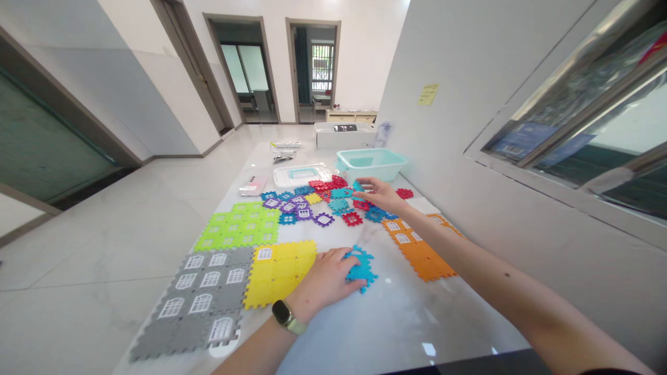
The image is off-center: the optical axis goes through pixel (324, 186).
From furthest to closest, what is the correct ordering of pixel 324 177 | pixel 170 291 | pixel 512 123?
pixel 324 177
pixel 512 123
pixel 170 291

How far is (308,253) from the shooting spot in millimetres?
384

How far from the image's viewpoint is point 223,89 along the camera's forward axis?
2.812 metres

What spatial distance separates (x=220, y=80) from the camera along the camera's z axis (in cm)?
268.2

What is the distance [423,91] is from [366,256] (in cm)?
71.8

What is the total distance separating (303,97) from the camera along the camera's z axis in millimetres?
6236

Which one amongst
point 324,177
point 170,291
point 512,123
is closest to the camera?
point 170,291

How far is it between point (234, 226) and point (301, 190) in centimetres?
25.2

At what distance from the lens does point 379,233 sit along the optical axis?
442 millimetres

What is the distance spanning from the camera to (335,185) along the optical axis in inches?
23.88

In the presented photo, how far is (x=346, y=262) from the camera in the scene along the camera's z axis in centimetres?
31.7

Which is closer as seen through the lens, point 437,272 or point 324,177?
point 437,272

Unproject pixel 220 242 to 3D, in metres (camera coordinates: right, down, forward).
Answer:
(-0.266, 0.189, 0.411)

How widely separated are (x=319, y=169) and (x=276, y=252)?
1.503 ft

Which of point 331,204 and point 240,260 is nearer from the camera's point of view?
point 240,260

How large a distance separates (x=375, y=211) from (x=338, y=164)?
278 millimetres

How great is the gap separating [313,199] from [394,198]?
27.2 cm

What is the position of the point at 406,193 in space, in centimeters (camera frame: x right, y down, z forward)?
(30.2, 3.5, 59.5)

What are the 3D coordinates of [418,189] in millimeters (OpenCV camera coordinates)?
(354, 16, 609)

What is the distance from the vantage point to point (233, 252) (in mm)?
388

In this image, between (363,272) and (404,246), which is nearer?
(363,272)

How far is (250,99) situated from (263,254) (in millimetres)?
6503

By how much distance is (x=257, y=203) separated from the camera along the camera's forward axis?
0.537 metres
